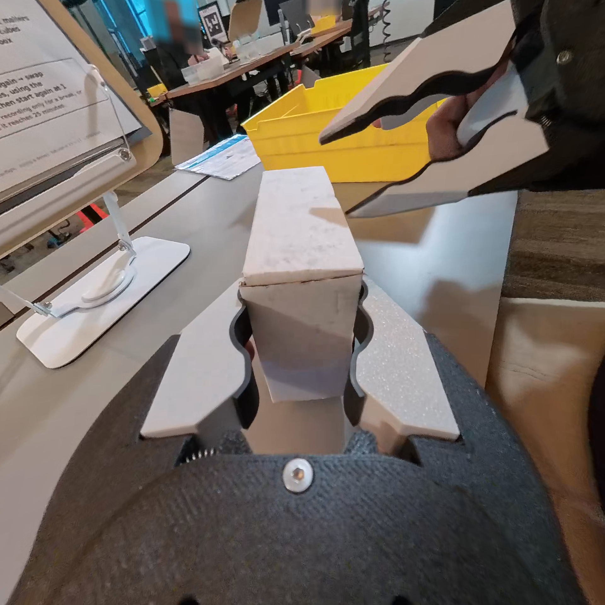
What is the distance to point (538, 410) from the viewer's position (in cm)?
21.9

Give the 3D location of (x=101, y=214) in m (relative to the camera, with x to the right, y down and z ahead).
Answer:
(-2.043, -0.899, 2.581)

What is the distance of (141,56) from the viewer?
4.943 meters

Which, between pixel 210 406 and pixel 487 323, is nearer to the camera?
pixel 210 406

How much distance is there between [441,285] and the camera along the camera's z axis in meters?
0.233

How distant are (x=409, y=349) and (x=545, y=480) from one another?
0.726ft

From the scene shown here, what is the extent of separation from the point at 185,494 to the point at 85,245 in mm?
639

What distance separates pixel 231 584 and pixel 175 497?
1.7cm

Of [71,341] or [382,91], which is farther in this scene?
[71,341]

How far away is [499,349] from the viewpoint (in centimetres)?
26.1

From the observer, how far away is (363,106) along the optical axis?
133mm

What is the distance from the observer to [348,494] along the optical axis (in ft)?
0.156

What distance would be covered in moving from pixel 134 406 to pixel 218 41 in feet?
13.076

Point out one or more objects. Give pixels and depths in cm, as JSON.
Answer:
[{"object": "white mailer box", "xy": [299, 235], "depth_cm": 12.6}, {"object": "stand", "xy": [112, 174], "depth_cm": 26.9}, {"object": "grey table", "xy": [183, 229], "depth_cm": 44.7}, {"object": "yellow bin", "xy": [294, 144], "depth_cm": 38.8}]

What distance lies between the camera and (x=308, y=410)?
0.622 feet

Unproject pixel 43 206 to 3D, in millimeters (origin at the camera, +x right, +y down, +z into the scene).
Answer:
(-232, -86, 228)

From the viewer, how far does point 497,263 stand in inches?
9.17
